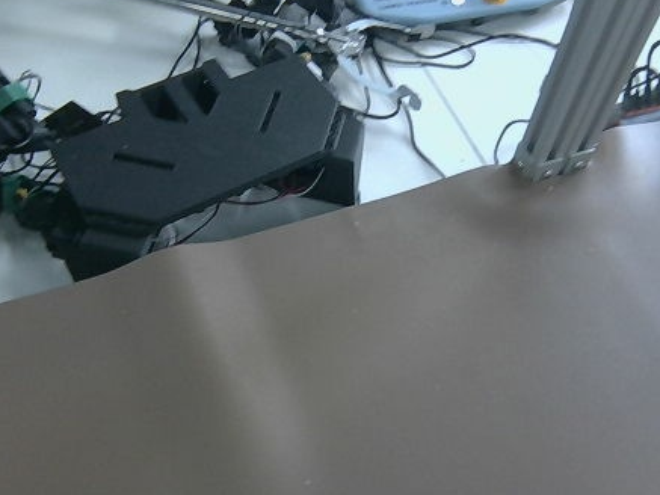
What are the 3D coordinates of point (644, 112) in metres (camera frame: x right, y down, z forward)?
(0.367, -0.158, 0.807)

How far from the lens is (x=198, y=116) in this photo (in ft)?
2.196

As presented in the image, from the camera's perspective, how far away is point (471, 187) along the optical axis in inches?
27.53

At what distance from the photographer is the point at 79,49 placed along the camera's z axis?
885mm

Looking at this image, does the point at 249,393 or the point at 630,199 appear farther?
the point at 630,199

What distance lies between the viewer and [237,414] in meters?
0.529

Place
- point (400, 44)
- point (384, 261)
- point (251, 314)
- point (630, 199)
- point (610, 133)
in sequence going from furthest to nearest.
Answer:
point (400, 44) → point (610, 133) → point (630, 199) → point (384, 261) → point (251, 314)

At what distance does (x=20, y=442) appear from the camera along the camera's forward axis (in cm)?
50.3

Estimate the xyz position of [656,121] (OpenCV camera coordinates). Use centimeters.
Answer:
(37.4, -14.5, 79.0)

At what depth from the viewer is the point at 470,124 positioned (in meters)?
0.854

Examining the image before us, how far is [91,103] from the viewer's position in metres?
0.835

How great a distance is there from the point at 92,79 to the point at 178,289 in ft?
1.243

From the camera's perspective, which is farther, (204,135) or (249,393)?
(204,135)

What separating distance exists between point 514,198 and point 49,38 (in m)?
0.600

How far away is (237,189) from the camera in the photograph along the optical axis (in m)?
0.623

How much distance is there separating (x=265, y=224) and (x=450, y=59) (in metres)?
0.406

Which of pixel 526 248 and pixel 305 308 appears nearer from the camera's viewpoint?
pixel 305 308

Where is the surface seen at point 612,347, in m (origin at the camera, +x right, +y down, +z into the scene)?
(0.245, 0.087, 0.593)

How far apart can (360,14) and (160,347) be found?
55.5 cm

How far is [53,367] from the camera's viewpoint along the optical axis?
542 mm

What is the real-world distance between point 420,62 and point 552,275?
39.2 centimetres

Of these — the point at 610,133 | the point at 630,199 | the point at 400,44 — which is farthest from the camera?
the point at 400,44

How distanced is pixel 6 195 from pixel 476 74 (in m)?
0.574
